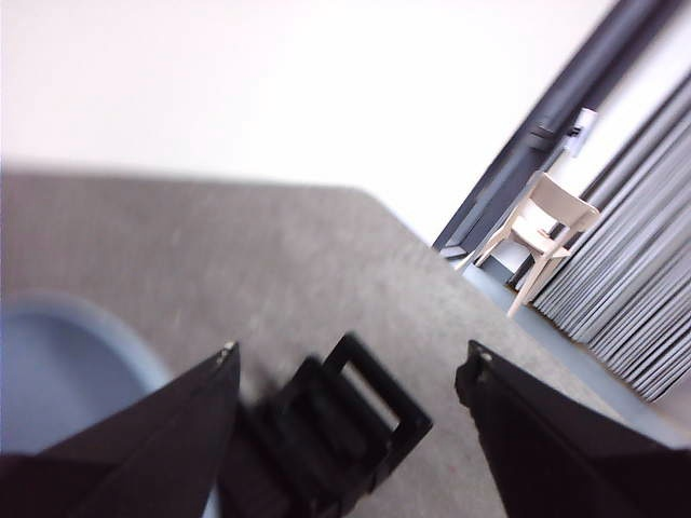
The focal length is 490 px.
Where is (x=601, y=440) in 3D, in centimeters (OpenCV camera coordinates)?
(4.1, 3.0, 8.1)

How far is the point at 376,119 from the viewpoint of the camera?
944 mm

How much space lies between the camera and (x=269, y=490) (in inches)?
15.18

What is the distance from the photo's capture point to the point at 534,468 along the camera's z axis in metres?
0.093

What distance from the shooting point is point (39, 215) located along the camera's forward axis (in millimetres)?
514

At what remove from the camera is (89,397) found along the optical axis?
0.219 meters

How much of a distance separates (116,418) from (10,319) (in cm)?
16.5

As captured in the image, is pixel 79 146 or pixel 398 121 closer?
pixel 79 146

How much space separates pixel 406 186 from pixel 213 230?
66.2 cm

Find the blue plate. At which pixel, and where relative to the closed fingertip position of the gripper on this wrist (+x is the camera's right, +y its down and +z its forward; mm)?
(54, 378), offset (-137, 27, 93)

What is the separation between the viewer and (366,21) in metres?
0.764

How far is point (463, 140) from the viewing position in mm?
1267

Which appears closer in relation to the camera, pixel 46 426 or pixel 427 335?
pixel 46 426

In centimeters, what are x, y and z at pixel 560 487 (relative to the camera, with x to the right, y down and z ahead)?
(3.6, 3.9, 8.5)

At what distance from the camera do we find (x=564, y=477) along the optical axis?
0.274ft

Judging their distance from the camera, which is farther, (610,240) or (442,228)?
(610,240)

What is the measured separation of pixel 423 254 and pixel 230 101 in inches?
18.27

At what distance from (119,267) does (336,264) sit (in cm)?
31.9

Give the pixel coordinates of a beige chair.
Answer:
[545,232]
